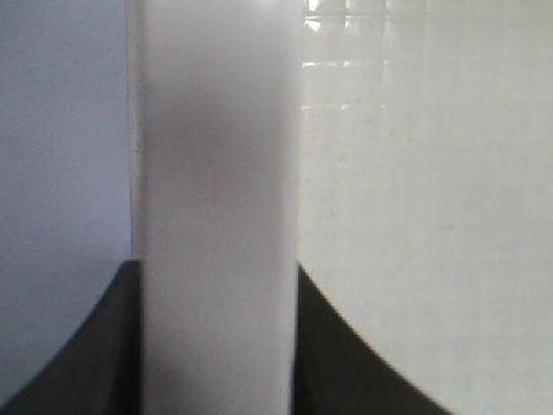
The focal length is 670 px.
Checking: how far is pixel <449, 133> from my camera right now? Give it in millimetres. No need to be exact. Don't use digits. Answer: Two hundred ninety-seven millimetres.
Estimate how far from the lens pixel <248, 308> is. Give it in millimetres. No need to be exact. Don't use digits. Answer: Seventy-nine millimetres.
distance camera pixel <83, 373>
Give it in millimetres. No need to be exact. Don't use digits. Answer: Eighty-one millimetres.
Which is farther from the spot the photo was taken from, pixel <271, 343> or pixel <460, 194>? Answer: Pixel <460, 194>.
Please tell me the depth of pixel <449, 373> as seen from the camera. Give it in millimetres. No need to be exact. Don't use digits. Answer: Three hundred sixteen millimetres.
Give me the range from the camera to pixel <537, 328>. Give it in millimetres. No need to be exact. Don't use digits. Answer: Three hundred twenty-two millimetres.
